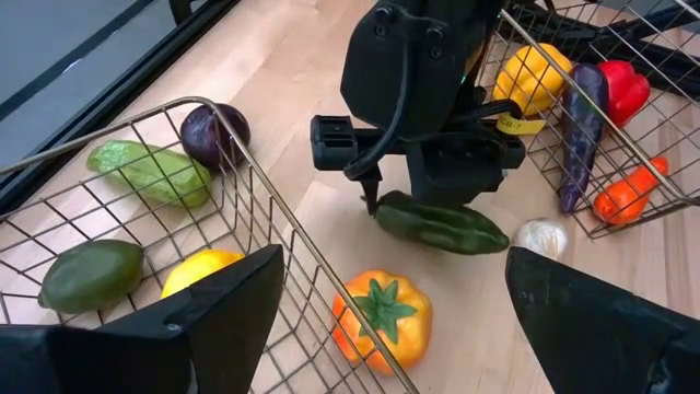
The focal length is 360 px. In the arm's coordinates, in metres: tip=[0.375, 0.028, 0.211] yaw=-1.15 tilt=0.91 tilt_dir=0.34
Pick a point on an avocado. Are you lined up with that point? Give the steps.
Avocado: at (93, 275)
Going straight down, the gripper lands at: (338, 363)
Gap right in the image: about -0.196 m
Gap up in the image: about 0.054 m
Image right, in the arm's axes = (cos(yaw), sin(yaw)) = (cos(-1.15), sin(-1.15)) = (0.408, -0.913)
Image up, in the arm's axes = (-sin(yaw), cos(yaw)) = (0.913, 0.408)
Move = gap right * image right + gap up * image up = -0.196 * (0.408, -0.913) + 0.054 * (0.913, 0.408) = (-0.031, 0.201) m
Target = tip + move = (0.375, 0.028) + (-0.031, 0.201) = (0.344, 0.229) m
Distance to move = sqrt((-0.031)^2 + 0.201^2) = 0.203 m
Lined up (within 0.02 m)? 0.203 >= 0.02, so no
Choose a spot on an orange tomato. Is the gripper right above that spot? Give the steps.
Orange tomato: at (395, 305)
Going straight down, the gripper lands at: (338, 363)
Gap right in the image: about 0.039 m
Gap up in the image: about 0.034 m
Image right, in the arm's axes = (cos(yaw), sin(yaw)) = (cos(-1.15), sin(-1.15)) = (0.408, -0.913)
Image up, in the arm's axes = (-sin(yaw), cos(yaw)) = (0.913, 0.408)
Move = gap right * image right + gap up * image up = 0.039 * (0.408, -0.913) + 0.034 * (0.913, 0.408) = (0.047, -0.022) m
Target = tip + move = (0.375, 0.028) + (0.047, -0.022) = (0.422, 0.006) m
Distance to move = sqrt(0.047^2 + (-0.022)^2) = 0.052 m
Lined up (within 0.02 m)? 0.052 >= 0.02, so no
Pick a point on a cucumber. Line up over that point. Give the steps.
Cucumber: at (113, 157)
Going straight down, the gripper lands at: (338, 363)
Gap right in the image: about -0.225 m
Gap up in the image: about 0.174 m
Image right, in the arm's axes = (cos(yaw), sin(yaw)) = (cos(-1.15), sin(-1.15)) = (0.408, -0.913)
Image up, in the arm's axes = (-sin(yaw), cos(yaw)) = (0.913, 0.408)
Move = gap right * image right + gap up * image up = -0.225 * (0.408, -0.913) + 0.174 * (0.913, 0.408) = (0.067, 0.276) m
Target = tip + move = (0.375, 0.028) + (0.067, 0.276) = (0.442, 0.304) m
Distance to move = sqrt(0.067^2 + 0.276^2) = 0.284 m
Already lined up (within 0.02 m)? 0.284 >= 0.02, so no
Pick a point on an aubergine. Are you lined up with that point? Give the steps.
Aubergine: at (584, 124)
Going straight down, the gripper lands at: (338, 363)
Gap right in the image: about 0.267 m
Gap up in the image: about 0.241 m
Image right, in the arm's axes = (cos(yaw), sin(yaw)) = (cos(-1.15), sin(-1.15)) = (0.408, -0.913)
Image up, in the arm's axes = (-sin(yaw), cos(yaw)) = (0.913, 0.408)
Move = gap right * image right + gap up * image up = 0.267 * (0.408, -0.913) + 0.241 * (0.913, 0.408) = (0.329, -0.145) m
Target = tip + move = (0.375, 0.028) + (0.329, -0.145) = (0.704, -0.117) m
Distance to move = sqrt(0.329^2 + (-0.145)^2) = 0.360 m
Lined up (within 0.02 m)? 0.360 >= 0.02, so no
